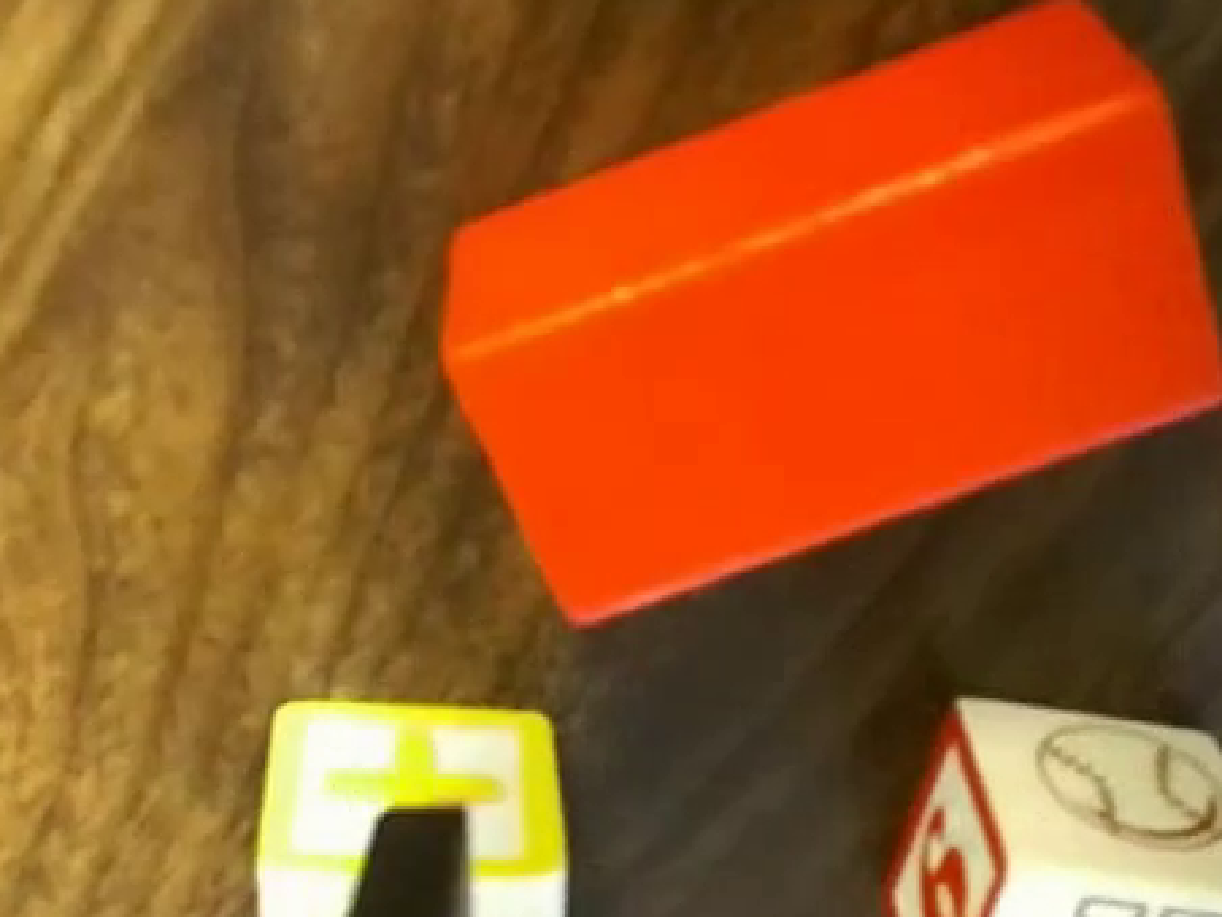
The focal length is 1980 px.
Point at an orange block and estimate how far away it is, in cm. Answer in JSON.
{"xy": [858, 304], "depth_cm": 15.9}
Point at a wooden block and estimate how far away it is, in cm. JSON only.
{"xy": [1085, 885], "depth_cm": 19.0}
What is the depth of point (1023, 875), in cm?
19.0
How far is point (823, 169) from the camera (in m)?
0.161
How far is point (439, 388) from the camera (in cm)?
19.2
